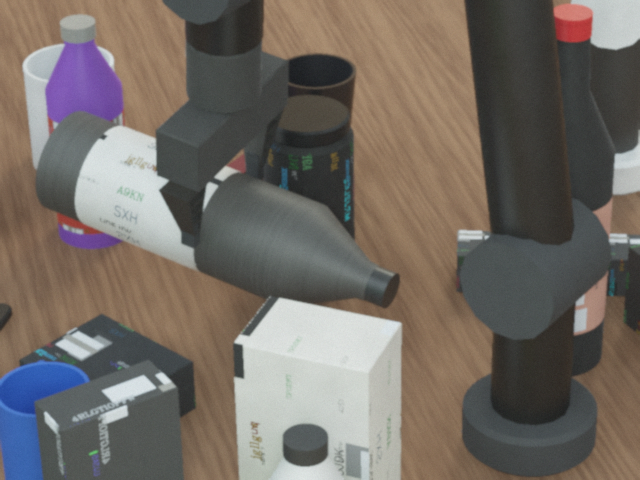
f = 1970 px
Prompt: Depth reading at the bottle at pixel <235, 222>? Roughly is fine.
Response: The depth is 1.6 meters.

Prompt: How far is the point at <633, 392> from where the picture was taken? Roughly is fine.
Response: Roughly 1.6 meters.

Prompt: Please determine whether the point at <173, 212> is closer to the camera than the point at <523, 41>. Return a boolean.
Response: False

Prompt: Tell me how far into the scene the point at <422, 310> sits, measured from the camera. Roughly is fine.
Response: 1.7 meters, roughly.

